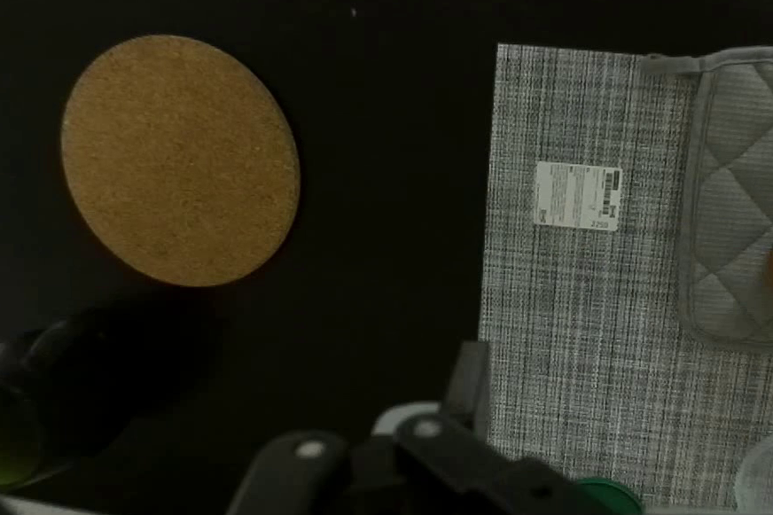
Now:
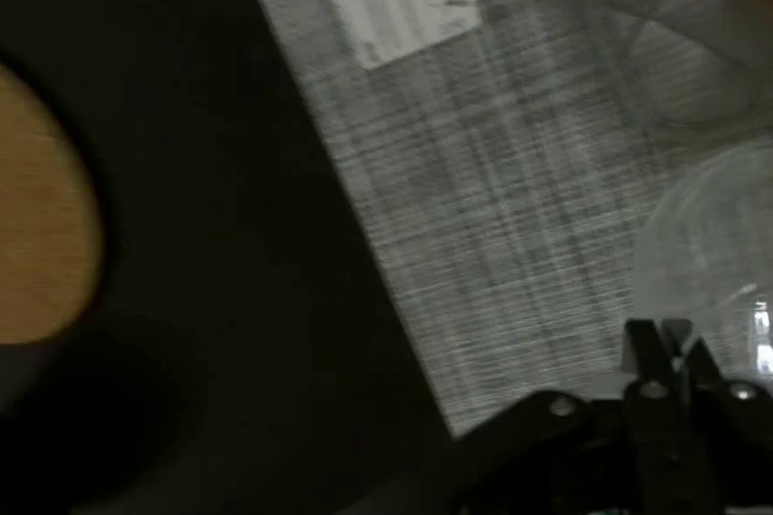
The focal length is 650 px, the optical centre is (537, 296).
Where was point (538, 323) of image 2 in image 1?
[563, 408]
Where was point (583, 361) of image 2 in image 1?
[583, 441]
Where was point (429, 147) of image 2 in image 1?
[550, 281]
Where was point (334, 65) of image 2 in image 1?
[515, 212]
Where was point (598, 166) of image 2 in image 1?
[646, 333]
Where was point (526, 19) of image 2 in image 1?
[643, 239]
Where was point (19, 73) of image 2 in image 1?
[290, 116]
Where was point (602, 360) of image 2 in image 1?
[595, 445]
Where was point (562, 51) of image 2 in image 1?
[656, 265]
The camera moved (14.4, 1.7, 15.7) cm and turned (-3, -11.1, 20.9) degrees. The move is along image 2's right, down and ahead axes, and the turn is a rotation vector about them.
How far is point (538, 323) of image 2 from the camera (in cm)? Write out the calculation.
Same point in image 1: (563, 408)
Lens distortion: small
Without the rotation = (563, 408) rotated by (3, 11.1, -20.9) degrees = (722, 337)
Disparity in x = 722 - 538 = 184 px
Pixels from centre = 722 - 537 = 185 px
Depth = (focal length * move right - pixels from centre * move ahead) / disparity = (650 * 14.4 - 185 * 15.7) / 184 = (9360 - 2904.5) / 184 = 6455.5 / 184 = 35.1 cm
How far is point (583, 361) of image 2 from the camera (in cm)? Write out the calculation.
Same point in image 1: (583, 441)
Lens distortion: small
Without the rotation = (583, 441) rotated by (3, 11.1, -20.9) degrees = (754, 362)
Disparity in x = 754 - 583 = 171 px
Pixels from centre = 754 - 537 = 217 px
Depth = (focal length * move right - pixels from centre * move ahead) / disparity = (650 * 14.4 - 217 * 15.7) / 171 = (9360 - 3406.9) / 171 = 5953.1 / 171 = 34.8 cm
